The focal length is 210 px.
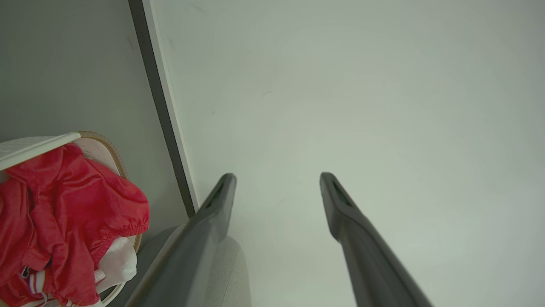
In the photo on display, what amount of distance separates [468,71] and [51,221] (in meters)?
0.943

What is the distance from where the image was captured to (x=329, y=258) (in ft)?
3.292

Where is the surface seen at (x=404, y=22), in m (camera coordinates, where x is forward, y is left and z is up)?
(0.488, -0.318, 0.338)

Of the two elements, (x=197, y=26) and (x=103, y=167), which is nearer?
(x=103, y=167)

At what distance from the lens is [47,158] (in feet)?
0.998

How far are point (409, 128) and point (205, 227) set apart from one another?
2.333 feet

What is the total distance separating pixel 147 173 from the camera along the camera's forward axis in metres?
0.692

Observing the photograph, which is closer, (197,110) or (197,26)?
(197,26)

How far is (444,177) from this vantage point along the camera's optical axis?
2.251 feet

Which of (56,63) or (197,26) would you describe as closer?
(56,63)

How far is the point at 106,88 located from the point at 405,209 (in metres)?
1.035

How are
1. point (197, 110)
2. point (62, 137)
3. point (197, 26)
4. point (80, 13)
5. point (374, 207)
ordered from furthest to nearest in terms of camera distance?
point (374, 207) → point (197, 110) → point (197, 26) → point (80, 13) → point (62, 137)

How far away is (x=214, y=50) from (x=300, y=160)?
0.435 metres

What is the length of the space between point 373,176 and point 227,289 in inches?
23.20

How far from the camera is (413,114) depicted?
0.598 m

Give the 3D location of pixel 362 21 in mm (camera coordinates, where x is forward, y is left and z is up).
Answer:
(500, -219, 346)

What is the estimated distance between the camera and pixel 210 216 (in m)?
0.079

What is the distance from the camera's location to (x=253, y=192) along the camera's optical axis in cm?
84.8

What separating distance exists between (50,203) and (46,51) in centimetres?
29.6

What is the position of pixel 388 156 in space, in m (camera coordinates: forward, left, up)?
(0.680, -0.380, 0.018)

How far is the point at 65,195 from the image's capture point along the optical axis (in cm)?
33.0

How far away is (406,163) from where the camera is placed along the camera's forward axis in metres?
0.683

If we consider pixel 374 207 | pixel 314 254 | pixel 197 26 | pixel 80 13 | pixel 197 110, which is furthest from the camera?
pixel 314 254
